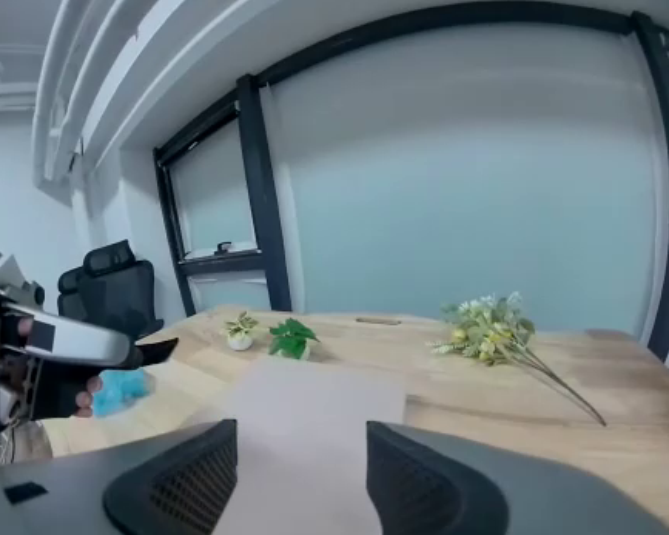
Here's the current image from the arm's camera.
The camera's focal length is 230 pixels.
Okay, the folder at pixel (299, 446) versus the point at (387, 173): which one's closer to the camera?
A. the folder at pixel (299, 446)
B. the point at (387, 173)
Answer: A
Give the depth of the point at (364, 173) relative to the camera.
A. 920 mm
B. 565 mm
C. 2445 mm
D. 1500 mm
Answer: A
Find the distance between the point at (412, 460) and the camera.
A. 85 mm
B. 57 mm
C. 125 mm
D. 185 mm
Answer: B
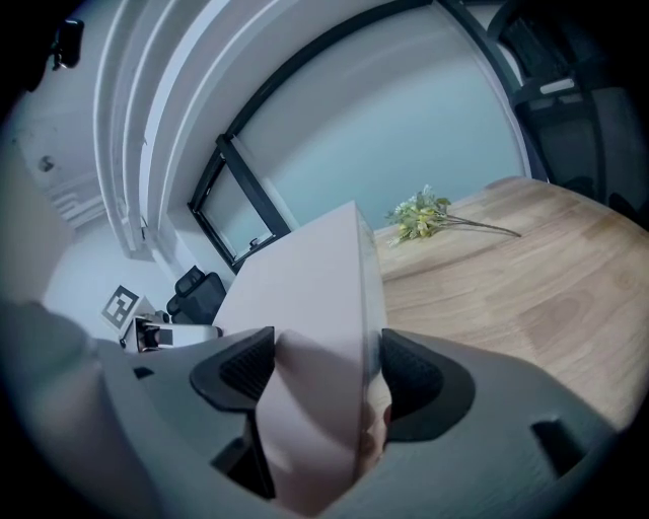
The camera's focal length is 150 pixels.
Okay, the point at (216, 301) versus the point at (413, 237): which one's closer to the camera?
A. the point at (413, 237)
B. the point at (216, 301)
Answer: A
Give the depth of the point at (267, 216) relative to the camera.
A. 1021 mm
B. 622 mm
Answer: A
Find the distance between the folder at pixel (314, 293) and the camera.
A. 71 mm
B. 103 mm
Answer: B
